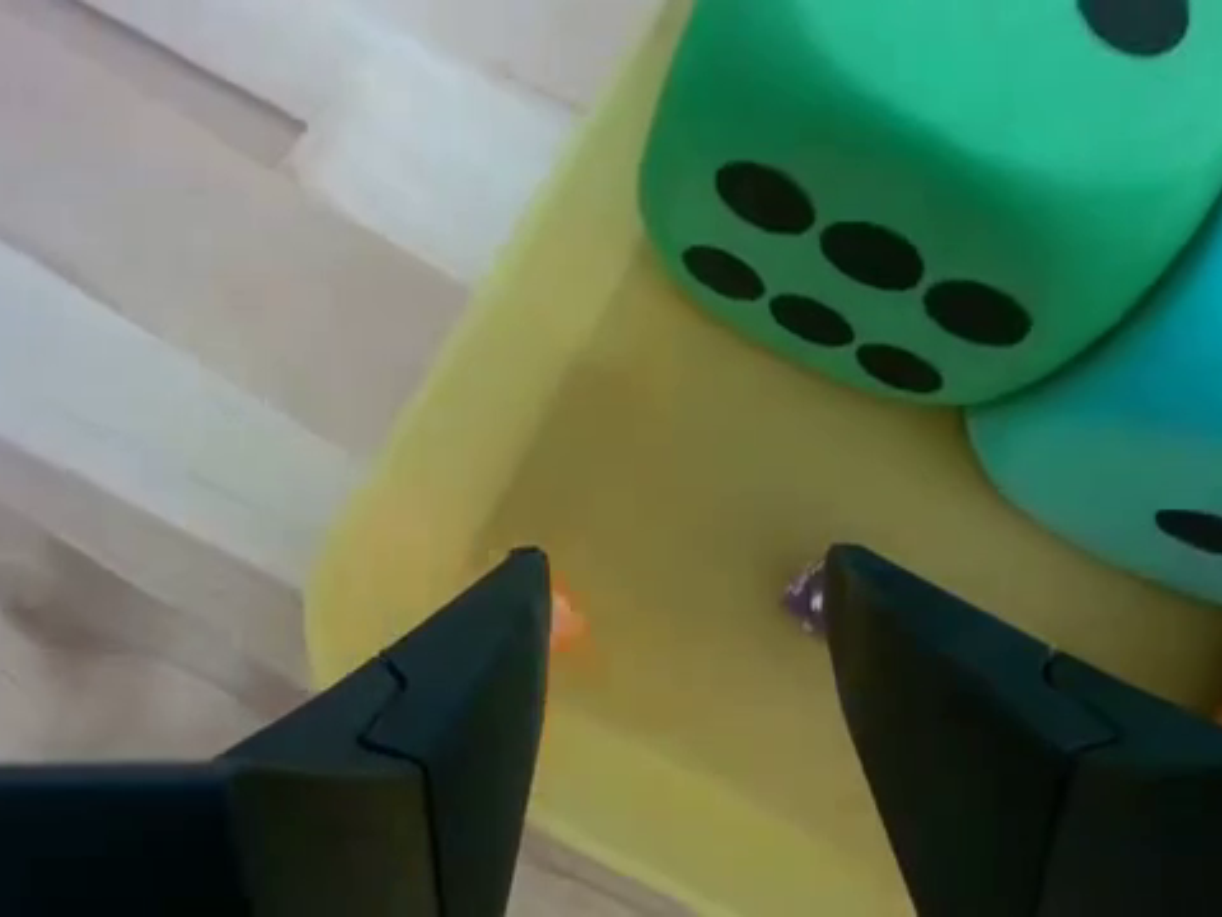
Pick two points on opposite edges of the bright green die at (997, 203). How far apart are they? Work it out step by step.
Physical span: about 8.6 cm
Edges: (640, 203), (1210, 203)
Span in the image = 1210 - 640 = 570 px
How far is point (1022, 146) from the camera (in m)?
0.108
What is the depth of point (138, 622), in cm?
16.2
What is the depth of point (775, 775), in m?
0.170
